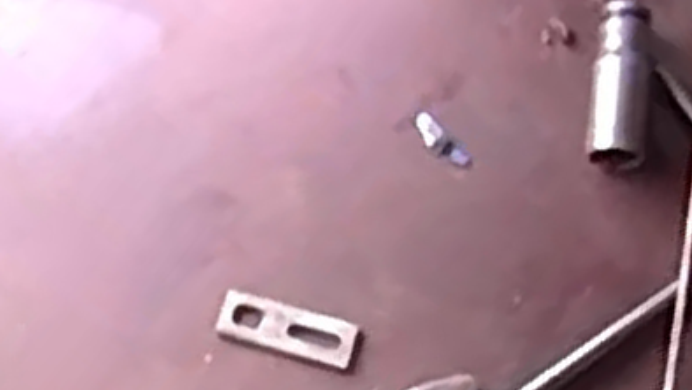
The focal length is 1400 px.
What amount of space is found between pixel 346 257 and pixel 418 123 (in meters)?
0.08

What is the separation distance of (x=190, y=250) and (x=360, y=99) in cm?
11.0

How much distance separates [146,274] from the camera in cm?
65.5

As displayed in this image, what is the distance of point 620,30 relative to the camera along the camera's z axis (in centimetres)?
66.4

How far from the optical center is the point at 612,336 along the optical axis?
634 millimetres

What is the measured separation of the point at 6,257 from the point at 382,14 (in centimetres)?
21.5

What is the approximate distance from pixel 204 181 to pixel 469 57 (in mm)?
144

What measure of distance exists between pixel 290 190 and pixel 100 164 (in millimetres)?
92

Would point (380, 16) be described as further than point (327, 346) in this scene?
Yes

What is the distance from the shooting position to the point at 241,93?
682 millimetres

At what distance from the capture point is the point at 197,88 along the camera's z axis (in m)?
0.69

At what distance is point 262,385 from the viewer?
0.63m

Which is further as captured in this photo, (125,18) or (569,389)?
(125,18)

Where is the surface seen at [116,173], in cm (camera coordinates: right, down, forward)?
(-10.9, -1.0, 67.4)

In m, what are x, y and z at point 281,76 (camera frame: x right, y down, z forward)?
(-0.031, -0.057, 0.684)

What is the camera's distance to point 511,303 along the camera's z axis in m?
0.65

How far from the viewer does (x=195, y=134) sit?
0.68m

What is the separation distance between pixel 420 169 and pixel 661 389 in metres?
0.15

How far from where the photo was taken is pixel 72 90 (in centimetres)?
68.8

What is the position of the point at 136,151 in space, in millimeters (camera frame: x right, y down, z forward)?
(-100, -20, 677)

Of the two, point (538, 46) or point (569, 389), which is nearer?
point (569, 389)
